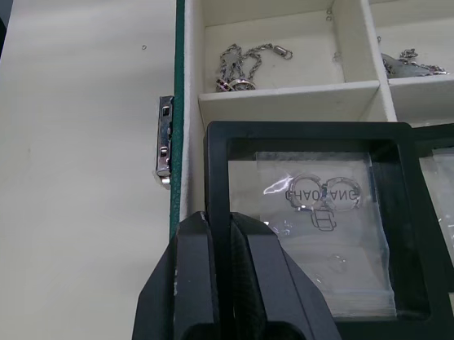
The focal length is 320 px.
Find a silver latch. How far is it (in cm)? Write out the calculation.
Position in the image: (163, 167)
Edge pixels: (162, 183), (165, 96)
Span in pixels = sqrt((165 - 162)^2 + (183 - 96)^2) = 87 px
Actual span ≈ 3.4 cm
Distance = focal length * actual span / span in pixels = 320 * 3.4 / 87 = 12.5 cm
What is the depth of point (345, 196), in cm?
10.9
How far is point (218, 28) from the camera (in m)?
0.191
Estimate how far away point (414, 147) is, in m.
0.103
